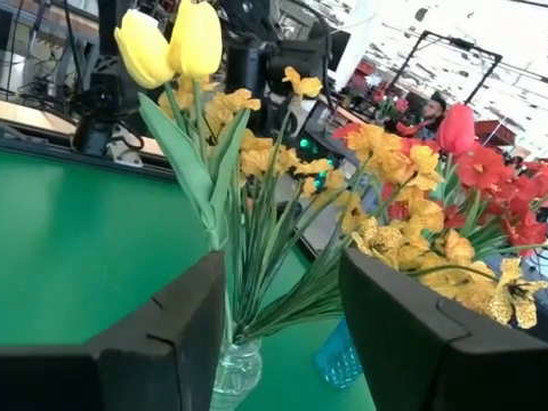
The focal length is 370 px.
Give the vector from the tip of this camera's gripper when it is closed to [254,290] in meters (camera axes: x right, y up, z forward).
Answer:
(-0.018, -0.049, 0.181)

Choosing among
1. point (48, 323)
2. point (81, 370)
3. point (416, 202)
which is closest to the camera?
point (81, 370)

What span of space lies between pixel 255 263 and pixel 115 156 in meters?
0.44

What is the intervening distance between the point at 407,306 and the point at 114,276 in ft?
1.35

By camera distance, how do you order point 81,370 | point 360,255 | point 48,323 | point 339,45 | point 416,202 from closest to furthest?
point 81,370
point 360,255
point 416,202
point 48,323
point 339,45

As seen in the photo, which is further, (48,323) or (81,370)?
(48,323)

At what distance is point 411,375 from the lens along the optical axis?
0.230ft

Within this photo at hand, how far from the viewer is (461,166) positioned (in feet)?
1.07

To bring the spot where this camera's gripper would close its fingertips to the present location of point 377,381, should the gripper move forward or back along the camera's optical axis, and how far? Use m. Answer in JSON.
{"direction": "back", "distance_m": 0.026}

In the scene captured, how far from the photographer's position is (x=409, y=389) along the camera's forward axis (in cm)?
7.1

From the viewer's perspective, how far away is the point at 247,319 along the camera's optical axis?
29.0 cm

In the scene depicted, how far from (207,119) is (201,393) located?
0.754 ft

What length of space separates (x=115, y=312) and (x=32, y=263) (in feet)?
0.35

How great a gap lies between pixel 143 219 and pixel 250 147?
306 millimetres

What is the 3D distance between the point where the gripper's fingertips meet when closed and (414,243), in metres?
0.16

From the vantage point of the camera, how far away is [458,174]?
335mm

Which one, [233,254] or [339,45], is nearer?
[233,254]

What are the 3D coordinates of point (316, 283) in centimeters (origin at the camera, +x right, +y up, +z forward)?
(3.1, -5.7, 27.3)

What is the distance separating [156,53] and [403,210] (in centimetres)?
19.9

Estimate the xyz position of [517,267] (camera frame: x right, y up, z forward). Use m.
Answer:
(0.122, -0.031, 0.194)

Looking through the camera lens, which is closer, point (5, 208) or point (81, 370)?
point (81, 370)

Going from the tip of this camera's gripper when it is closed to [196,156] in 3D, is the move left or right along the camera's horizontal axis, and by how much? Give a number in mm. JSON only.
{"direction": "left", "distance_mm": 55}

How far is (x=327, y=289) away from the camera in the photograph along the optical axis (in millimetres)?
272

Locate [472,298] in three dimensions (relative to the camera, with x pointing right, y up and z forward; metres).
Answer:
(0.123, -0.058, 0.239)

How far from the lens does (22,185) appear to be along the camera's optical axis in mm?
472

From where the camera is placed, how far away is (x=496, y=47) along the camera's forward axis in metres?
4.01

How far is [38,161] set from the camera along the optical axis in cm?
53.8
